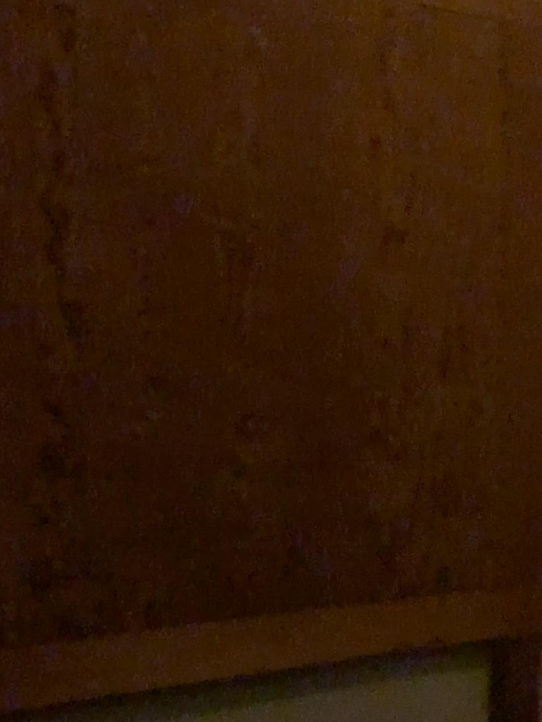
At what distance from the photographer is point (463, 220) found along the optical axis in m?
1.84

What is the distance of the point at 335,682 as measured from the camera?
5.75ft

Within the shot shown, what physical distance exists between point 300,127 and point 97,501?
2.42 feet

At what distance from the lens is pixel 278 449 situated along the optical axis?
1.68 meters

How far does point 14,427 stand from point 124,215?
378 mm

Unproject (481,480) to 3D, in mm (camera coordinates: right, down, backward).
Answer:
(420, 238, -1861)

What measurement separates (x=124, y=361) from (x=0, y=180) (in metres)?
0.33

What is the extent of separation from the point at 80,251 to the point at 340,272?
47 centimetres

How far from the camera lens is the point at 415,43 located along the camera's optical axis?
1.79 metres

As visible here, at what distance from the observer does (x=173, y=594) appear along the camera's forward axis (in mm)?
1594

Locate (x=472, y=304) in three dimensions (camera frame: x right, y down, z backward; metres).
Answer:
(0.40, -0.11, -1.85)

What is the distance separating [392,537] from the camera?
1.78m

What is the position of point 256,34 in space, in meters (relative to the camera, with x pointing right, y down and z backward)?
(-0.02, -0.56, -1.65)

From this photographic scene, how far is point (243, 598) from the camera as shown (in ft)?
5.42

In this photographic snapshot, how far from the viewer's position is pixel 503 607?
74.4 inches

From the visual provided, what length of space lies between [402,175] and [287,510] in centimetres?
66

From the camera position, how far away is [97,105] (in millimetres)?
1527
